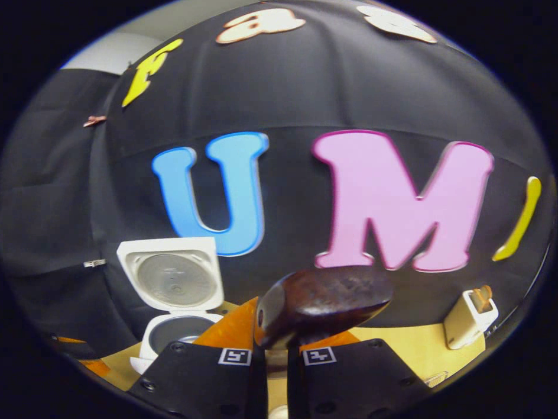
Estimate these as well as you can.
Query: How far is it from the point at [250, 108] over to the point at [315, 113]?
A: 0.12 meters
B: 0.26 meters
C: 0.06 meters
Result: A
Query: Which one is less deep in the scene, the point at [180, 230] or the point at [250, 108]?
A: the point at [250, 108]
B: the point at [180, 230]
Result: A
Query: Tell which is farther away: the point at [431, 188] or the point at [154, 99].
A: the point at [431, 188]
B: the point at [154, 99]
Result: B
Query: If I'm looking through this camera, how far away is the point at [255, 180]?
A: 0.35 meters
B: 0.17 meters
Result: A
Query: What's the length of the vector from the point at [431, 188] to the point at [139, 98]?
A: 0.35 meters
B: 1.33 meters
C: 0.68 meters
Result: C
